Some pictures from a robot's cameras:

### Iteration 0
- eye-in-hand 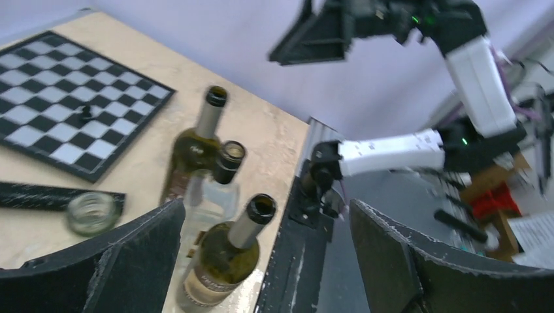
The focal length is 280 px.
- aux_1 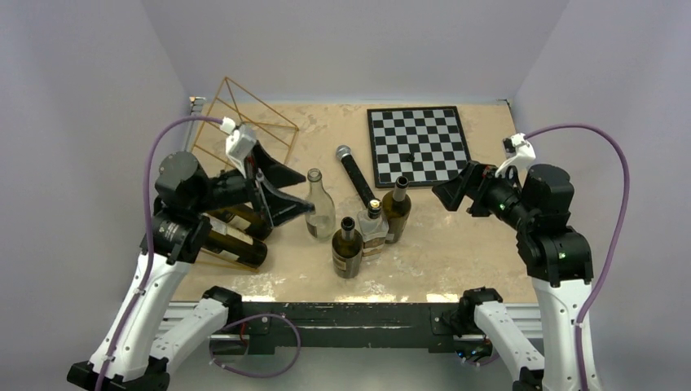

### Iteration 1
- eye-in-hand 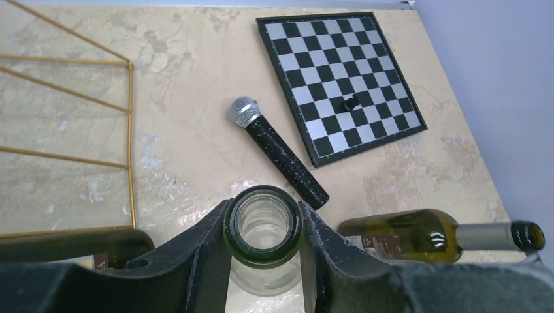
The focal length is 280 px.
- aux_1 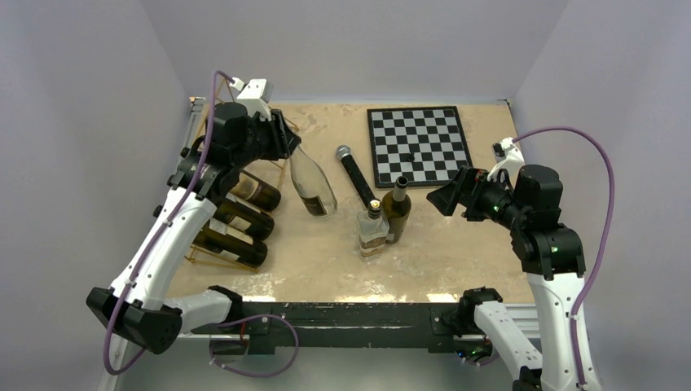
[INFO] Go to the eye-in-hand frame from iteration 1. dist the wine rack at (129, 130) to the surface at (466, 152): 747 millimetres
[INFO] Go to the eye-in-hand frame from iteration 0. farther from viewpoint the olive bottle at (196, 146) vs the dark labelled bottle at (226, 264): The olive bottle
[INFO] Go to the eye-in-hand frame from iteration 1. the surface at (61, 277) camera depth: 34 millimetres
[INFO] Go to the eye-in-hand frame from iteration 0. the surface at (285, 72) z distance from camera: 821 millimetres
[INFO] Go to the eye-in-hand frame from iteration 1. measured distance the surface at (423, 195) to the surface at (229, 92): 458 millimetres
